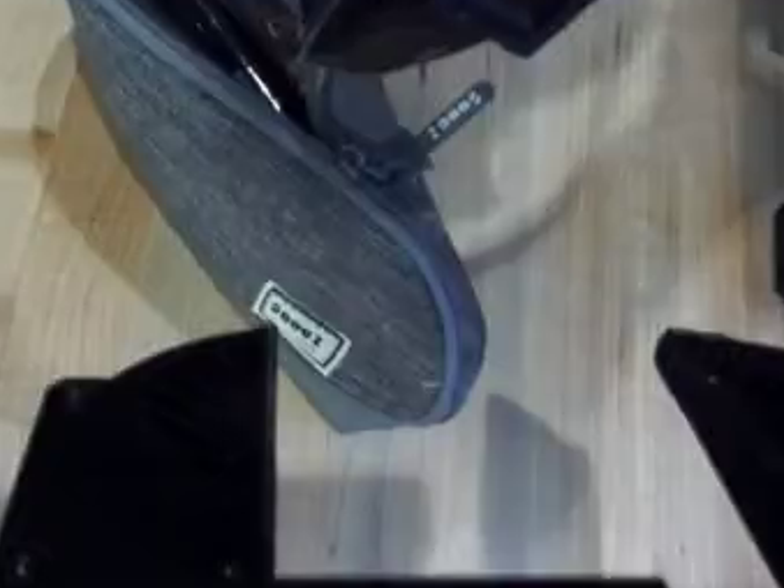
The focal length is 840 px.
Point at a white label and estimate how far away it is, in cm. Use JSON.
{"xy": [315, 341], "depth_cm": 29.9}
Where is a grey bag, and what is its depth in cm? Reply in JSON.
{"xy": [320, 246], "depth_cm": 27.7}
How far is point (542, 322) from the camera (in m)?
0.35
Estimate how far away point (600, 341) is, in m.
0.35
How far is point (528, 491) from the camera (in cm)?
32.9
